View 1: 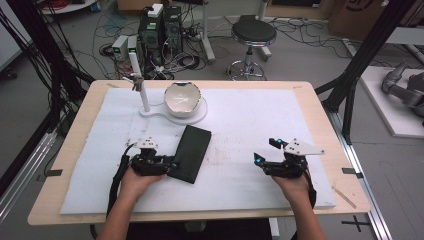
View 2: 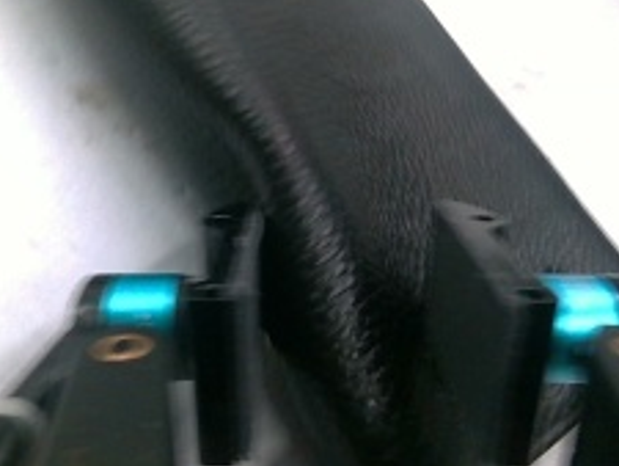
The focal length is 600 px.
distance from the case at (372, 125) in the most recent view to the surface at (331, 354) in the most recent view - 5.4 centimetres
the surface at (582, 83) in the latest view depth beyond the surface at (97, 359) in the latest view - 15.0 centimetres
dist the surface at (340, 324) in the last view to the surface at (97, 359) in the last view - 3.7 centimetres
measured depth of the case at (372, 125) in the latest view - 12.4 centimetres
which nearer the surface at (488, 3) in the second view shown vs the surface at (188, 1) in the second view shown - the surface at (188, 1) in the second view shown
